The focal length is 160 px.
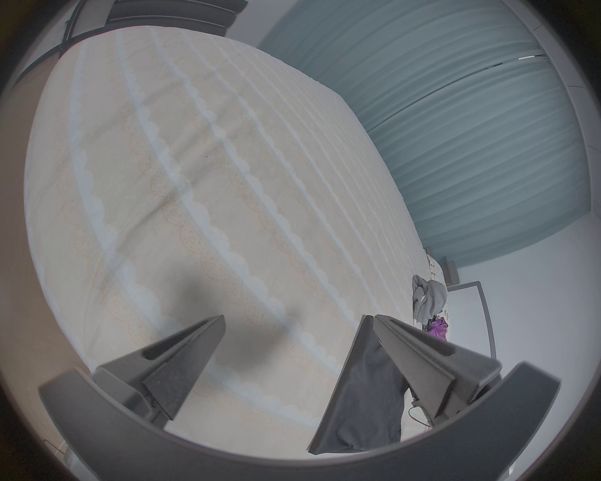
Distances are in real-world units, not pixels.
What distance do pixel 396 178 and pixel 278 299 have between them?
158.6 centimetres

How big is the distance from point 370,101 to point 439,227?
52.19 inches

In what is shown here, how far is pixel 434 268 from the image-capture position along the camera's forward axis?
3.602 ft

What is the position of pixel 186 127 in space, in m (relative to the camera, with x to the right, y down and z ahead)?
(-0.126, -0.125, 0.134)

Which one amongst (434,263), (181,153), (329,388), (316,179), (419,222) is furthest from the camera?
(419,222)

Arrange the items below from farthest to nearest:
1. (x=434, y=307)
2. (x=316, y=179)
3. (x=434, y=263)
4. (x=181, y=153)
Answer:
(x=434, y=263) → (x=434, y=307) → (x=316, y=179) → (x=181, y=153)

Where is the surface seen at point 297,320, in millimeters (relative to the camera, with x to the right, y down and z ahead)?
(-3, 87, 166)

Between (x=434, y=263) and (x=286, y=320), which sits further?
(x=434, y=263)

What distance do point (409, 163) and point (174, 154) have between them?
1.616 metres

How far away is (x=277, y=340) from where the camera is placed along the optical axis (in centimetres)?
14.3

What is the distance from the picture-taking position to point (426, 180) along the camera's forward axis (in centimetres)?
115.9

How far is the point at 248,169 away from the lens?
0.180 m

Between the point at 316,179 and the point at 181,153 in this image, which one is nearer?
the point at 181,153

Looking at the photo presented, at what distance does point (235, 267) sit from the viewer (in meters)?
0.139

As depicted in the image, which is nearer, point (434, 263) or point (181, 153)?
point (181, 153)

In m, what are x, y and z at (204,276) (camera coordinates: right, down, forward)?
(-0.077, 0.029, 0.118)

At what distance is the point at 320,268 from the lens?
0.706ft

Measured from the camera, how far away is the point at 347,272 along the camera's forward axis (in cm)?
25.7

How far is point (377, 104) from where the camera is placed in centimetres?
104.3

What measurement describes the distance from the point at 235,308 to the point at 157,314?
6.2 centimetres

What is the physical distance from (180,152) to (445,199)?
177.5 cm

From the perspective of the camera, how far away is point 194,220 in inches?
4.87

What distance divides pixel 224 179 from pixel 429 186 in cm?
165.2
